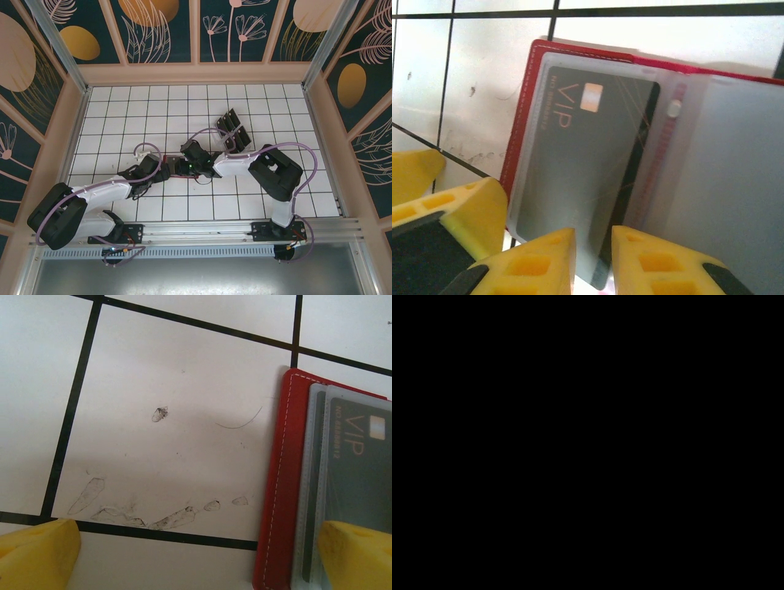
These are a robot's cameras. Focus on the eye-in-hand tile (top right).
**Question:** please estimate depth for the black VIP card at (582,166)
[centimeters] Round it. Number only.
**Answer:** 10

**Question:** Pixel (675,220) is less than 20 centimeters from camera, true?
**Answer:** yes

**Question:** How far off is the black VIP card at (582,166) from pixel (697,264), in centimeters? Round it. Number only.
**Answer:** 6

